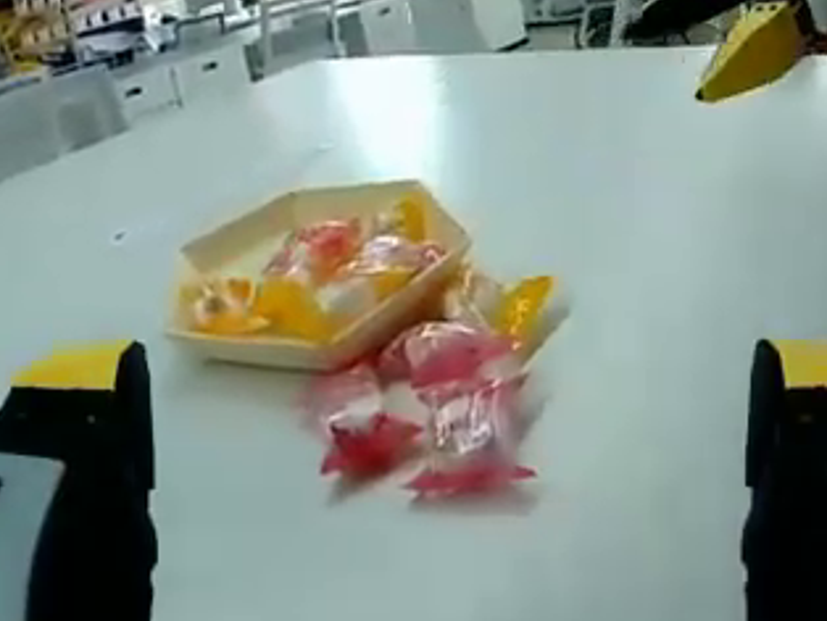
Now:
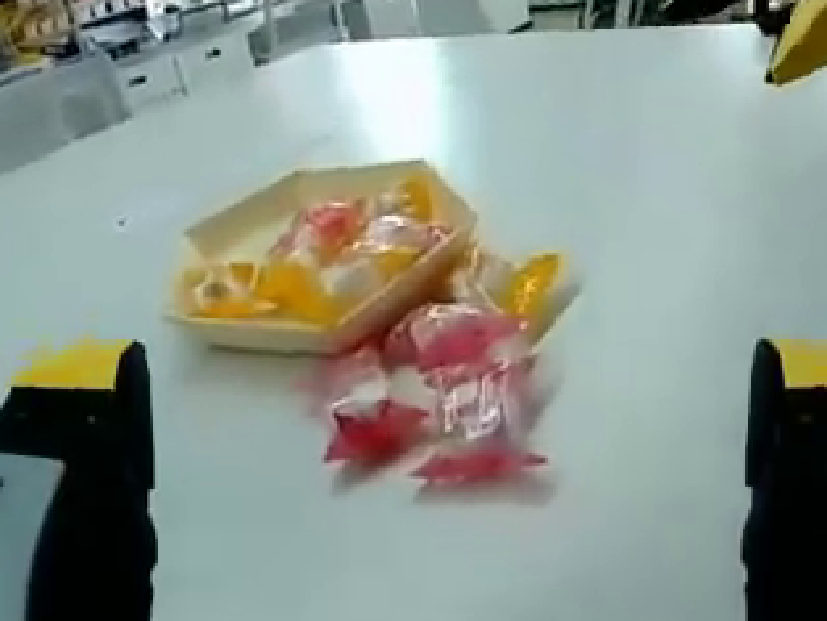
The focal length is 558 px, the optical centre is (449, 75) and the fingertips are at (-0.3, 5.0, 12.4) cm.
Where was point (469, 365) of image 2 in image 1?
[461, 382]
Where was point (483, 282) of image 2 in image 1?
[476, 303]
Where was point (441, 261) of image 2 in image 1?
[434, 281]
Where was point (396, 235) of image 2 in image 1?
[391, 255]
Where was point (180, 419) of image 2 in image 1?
[179, 426]
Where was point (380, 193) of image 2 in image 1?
[376, 213]
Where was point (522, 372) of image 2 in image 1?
[513, 389]
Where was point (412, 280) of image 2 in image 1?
[406, 299]
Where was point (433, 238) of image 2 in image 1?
[427, 258]
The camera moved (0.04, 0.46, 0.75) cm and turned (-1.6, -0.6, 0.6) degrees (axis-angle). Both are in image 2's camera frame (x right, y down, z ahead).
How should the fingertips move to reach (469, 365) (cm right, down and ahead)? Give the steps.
In image 1: (461, 382)
Lens distortion: too large to triangulate
Depth by eye ≈ 20.8 cm
Right of the camera ≈ 0.8 cm
Down from the camera ≈ 12.0 cm
Offset = (right, down, depth) − fingertips = (0.8, 12.0, 20.8) − (-0.3, 5.0, 12.4) = (1.1, 7.0, 8.4) cm
Between the fingers? no
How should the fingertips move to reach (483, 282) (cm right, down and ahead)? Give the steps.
In image 1: (476, 303)
Lens distortion: small
Corrected for the turn = (476, 303) rotated by (1.6, 0.6, -0.6) degrees = (484, 285)
Shift in y = 285 − 282 = 3 px, too small to triangulate
Depth by eye ≈ 27.1 cm
Right of the camera ≈ 1.7 cm
Down from the camera ≈ 10.6 cm
Offset = (right, down, depth) − fingertips = (1.7, 10.6, 27.1) − (-0.3, 5.0, 12.4) = (2.0, 5.6, 14.7) cm
Between the fingers? no
